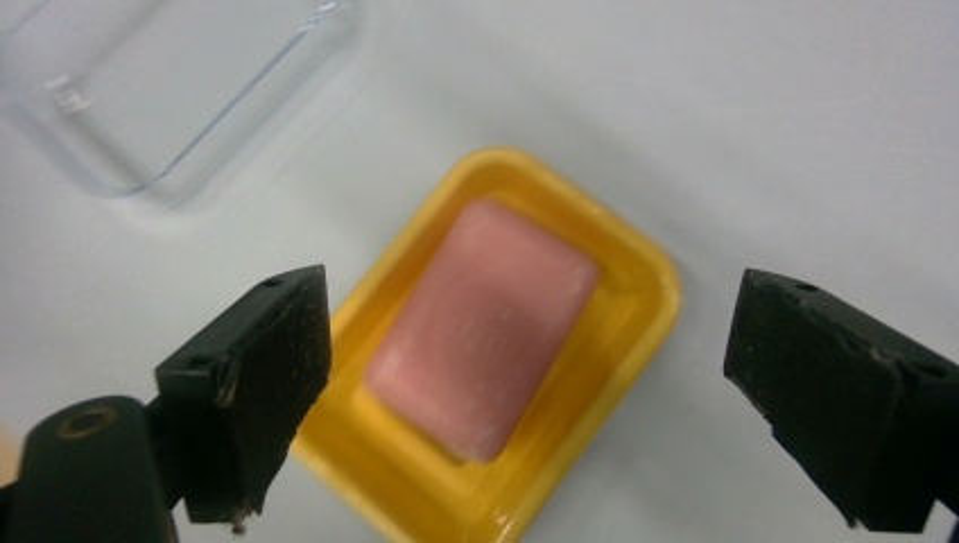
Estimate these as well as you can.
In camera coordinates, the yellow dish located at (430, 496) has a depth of 17.7 cm.
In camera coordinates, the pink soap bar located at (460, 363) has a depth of 15.8 cm.
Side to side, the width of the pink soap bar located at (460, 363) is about 5.0 cm.
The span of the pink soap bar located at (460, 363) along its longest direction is 7.6 cm.
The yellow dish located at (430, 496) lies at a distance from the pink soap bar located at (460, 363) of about 5.6 cm.
